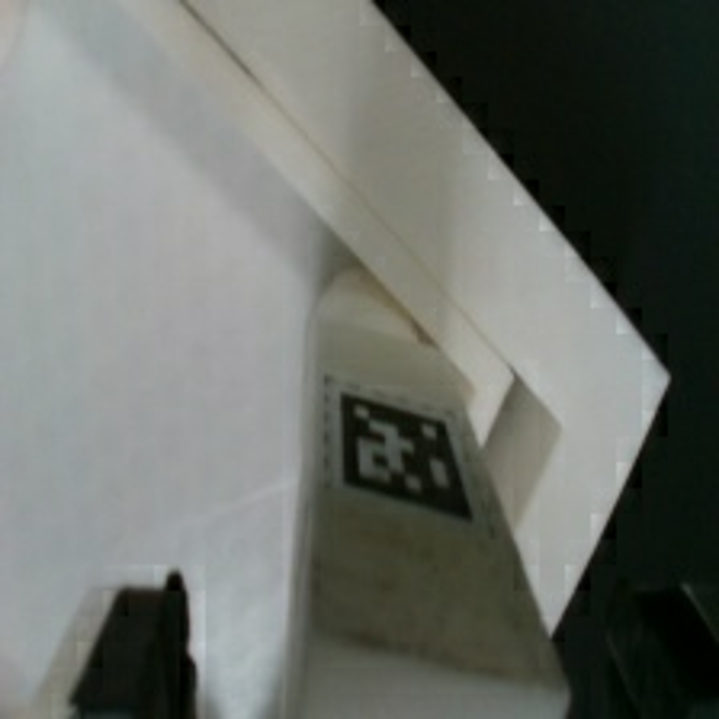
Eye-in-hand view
**Along the optical axis, what's the offset from the spot at pixel (274, 133) to the spot at pixel (258, 637) (millimeters)? No need to be exact. Just the number.**
53

**Along the optical axis, what's the offset from the spot at pixel (94, 633) to the spot at pixel (505, 94) (millimeters)? No need to be exact. Just the number.**
66

**Along the optical axis, what's the offset from the spot at pixel (492, 274) to the spot at pixel (688, 479) (millimeters)? No need to be exact. Just the number.**
47

**In three-dimensional space, how far apart are the spot at pixel (258, 637) and the spot at pixel (505, 94) (millimeters)? No need to be exact. Just the number.**
117

**How far from the camera would you say the spot at pixel (329, 190) is (millimeters)? No need to be exact. Just the number.**
111

**The spot at pixel (94, 633) and the spot at pixel (274, 133): distance (millimeters)? No need to be exact. Just the number.**
63

**Work out how far the spot at pixel (688, 479) is from the spot at pixel (329, 190). Give it in millimeters. No need to be exact. Just the number.**
132

